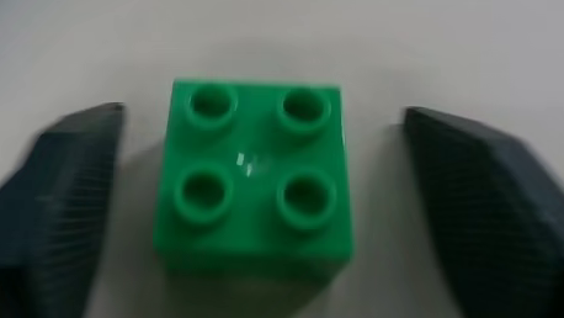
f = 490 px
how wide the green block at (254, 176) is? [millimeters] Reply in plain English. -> To grasp the green block at (254, 176), the gripper must open about 32 millimeters.
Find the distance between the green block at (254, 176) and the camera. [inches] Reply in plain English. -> Seen from the camera, the green block at (254, 176) lies at a depth of 3.3 inches.
